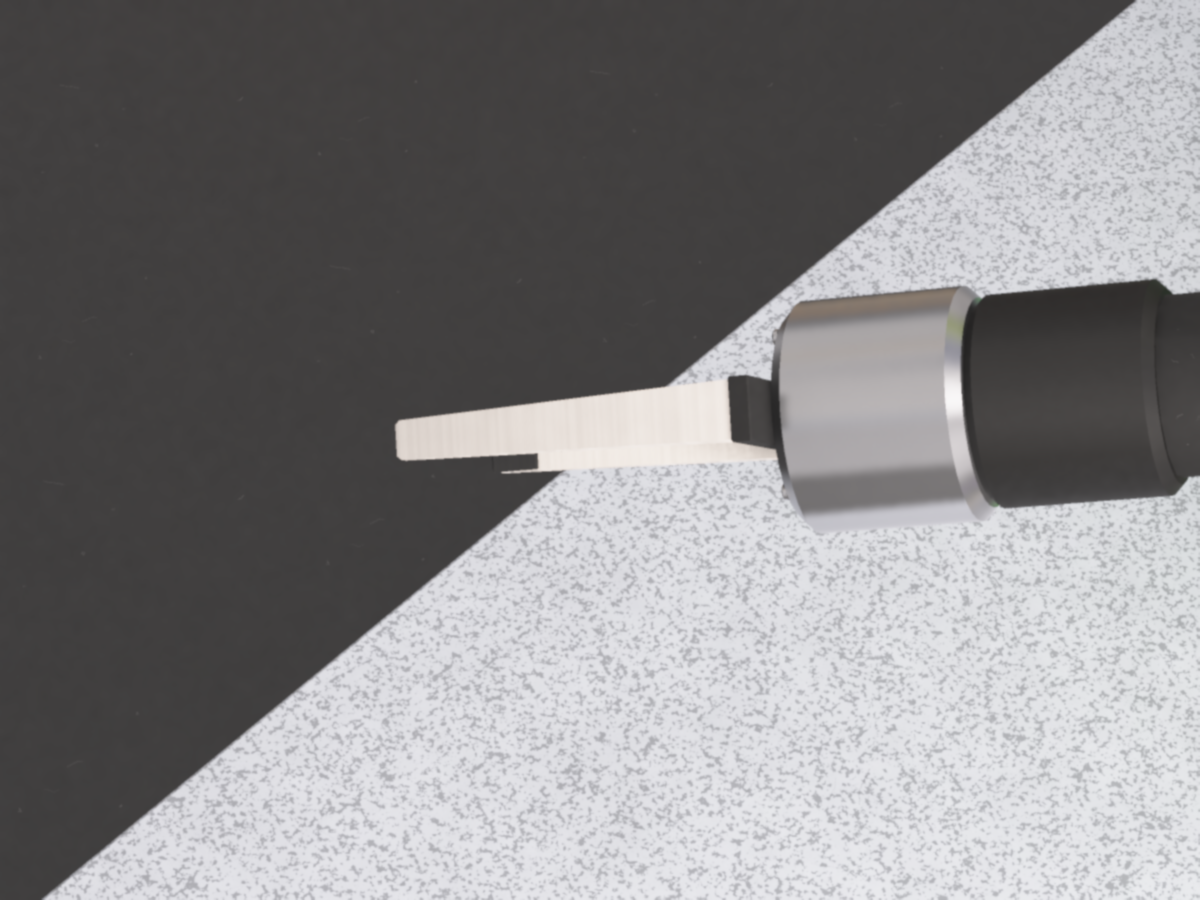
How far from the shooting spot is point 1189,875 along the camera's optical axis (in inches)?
58.88

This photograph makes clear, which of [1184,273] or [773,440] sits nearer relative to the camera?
[773,440]

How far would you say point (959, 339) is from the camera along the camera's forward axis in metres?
1.110

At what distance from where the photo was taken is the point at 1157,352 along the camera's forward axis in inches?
43.05

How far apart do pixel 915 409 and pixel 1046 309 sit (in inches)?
1.78

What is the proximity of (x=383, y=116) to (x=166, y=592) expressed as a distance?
17.60 inches

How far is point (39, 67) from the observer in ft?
9.277

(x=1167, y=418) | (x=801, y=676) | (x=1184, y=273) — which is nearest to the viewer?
(x=1167, y=418)

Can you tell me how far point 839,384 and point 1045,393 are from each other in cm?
5.7

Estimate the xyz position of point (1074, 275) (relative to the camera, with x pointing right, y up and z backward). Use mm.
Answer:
(199, 73, -1703)

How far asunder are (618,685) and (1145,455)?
48.5 centimetres

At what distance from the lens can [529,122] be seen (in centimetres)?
280.0

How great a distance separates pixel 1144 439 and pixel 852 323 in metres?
0.088

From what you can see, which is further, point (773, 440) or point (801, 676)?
point (801, 676)

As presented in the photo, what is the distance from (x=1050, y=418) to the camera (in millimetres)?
1097

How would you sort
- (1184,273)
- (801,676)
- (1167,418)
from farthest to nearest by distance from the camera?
(1184,273) → (801,676) → (1167,418)

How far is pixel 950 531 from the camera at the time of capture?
5.270 ft

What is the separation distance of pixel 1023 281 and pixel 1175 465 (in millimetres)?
602

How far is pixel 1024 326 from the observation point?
110.6 centimetres

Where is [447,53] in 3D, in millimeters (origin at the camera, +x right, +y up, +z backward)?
(-107, 278, -2846)

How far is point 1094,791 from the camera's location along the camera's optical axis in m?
1.521

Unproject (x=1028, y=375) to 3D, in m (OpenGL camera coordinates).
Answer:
(0.116, 0.020, -1.099)
